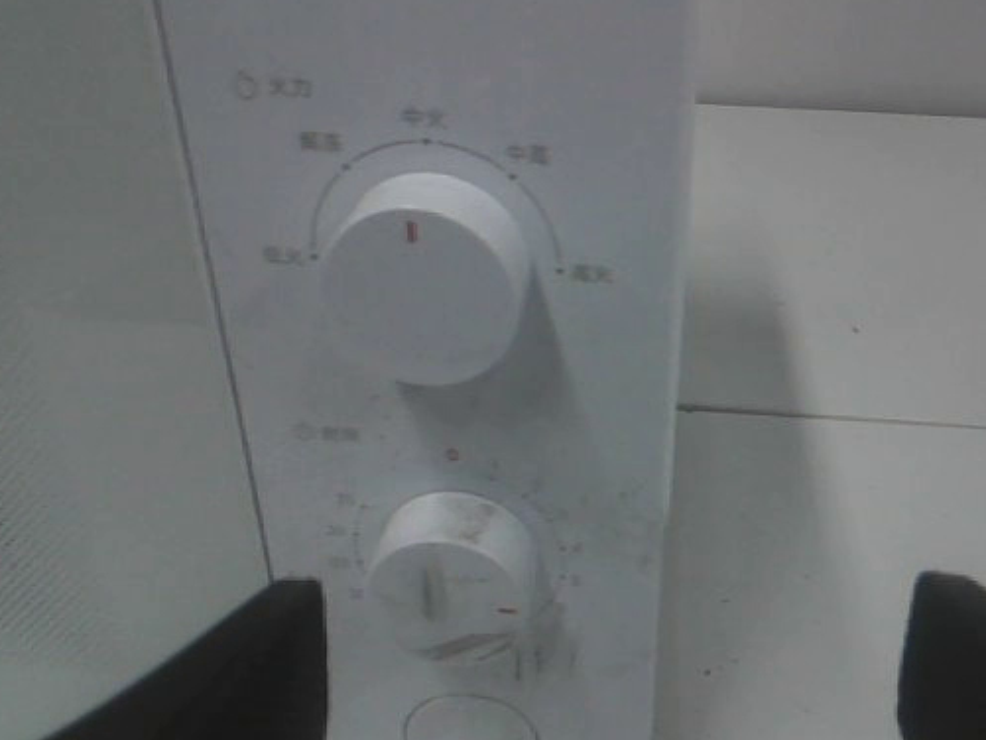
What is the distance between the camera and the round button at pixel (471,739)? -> 10.2 inches.
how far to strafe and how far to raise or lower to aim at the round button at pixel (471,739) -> 1.4 inches to the left; 4.2 inches down.
